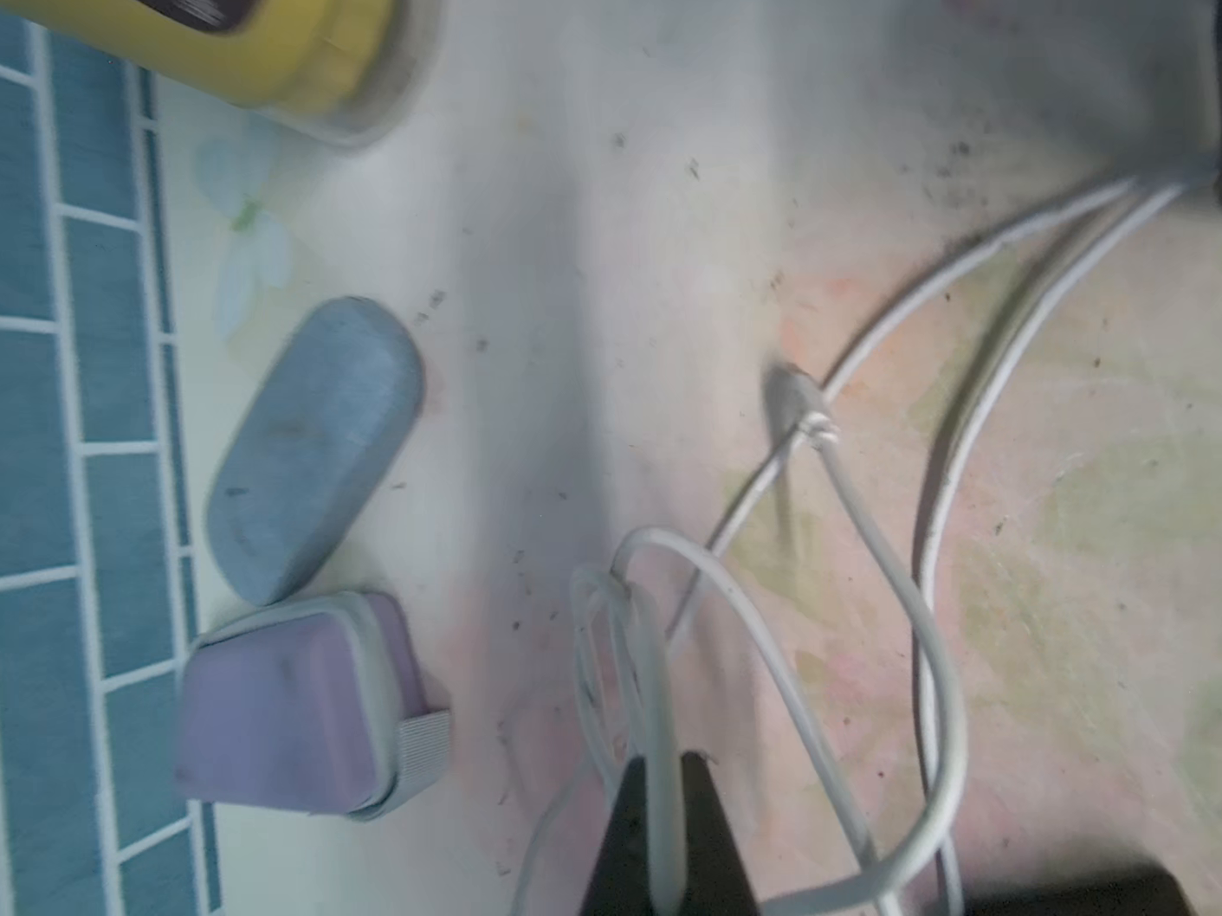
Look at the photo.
[request] is the blue case seen at column 334, row 409 over 100 millimeters wide
[reply] No
